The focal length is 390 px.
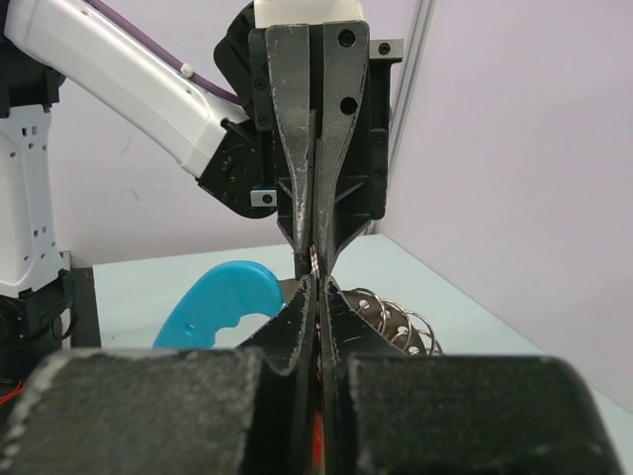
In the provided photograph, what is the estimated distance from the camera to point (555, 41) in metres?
0.65

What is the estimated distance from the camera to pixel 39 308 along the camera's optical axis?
419mm

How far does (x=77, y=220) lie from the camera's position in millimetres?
718

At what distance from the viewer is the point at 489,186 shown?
790 mm

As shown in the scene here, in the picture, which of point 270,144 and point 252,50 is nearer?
point 252,50

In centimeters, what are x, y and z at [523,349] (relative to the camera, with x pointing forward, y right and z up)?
(72.9, 38.5, -20.8)

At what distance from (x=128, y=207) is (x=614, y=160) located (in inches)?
33.62

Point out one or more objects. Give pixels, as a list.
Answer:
- thin keyring [316, 259]

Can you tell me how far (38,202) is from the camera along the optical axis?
383 millimetres

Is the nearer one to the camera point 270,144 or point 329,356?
point 329,356

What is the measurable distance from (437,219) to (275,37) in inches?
31.31

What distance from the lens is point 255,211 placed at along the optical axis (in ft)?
1.01

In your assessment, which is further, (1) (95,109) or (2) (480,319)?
(2) (480,319)

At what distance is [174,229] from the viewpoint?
2.699 feet

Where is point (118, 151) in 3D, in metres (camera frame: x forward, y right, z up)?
(0.703, -0.371, 0.162)

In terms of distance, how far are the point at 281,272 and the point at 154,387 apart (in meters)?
0.77

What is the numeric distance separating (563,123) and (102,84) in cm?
69.1

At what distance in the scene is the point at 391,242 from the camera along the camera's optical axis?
3.385 ft
